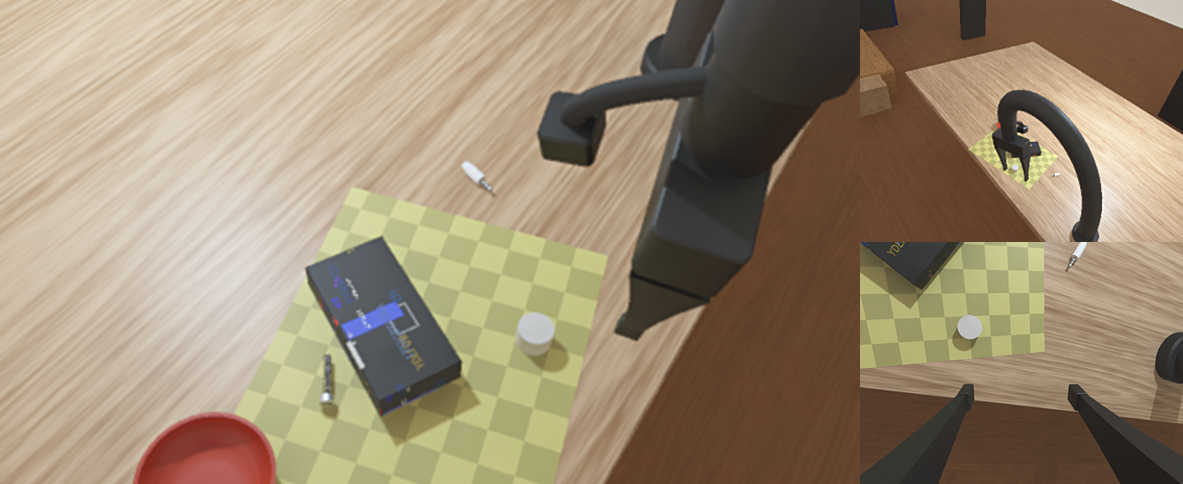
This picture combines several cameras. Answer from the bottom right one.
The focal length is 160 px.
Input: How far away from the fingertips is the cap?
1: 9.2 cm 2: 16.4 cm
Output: 1
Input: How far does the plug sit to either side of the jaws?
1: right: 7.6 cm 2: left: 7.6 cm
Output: 1
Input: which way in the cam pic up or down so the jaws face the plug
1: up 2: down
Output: 1
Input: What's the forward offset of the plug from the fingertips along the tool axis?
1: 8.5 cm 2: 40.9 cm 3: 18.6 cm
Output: 1
